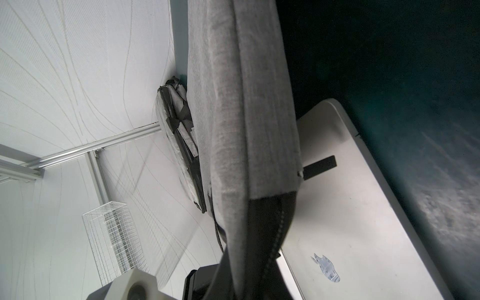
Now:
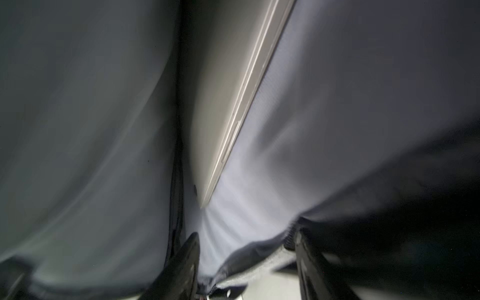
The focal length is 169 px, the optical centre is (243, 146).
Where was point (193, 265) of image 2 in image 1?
on the gripper
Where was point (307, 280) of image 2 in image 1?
on the gripper
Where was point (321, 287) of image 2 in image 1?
on the gripper
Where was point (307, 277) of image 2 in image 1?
on the gripper
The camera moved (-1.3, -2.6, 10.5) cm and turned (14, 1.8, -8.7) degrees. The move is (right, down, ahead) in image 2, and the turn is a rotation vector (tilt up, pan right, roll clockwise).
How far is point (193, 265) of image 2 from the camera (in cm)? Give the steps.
Match in image 1: it moves with the camera, so can't triangulate
Estimated depth ≈ 8.1 cm
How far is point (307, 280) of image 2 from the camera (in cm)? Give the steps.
Match in image 1: it moves with the camera, so can't triangulate
Estimated depth ≈ 6.1 cm
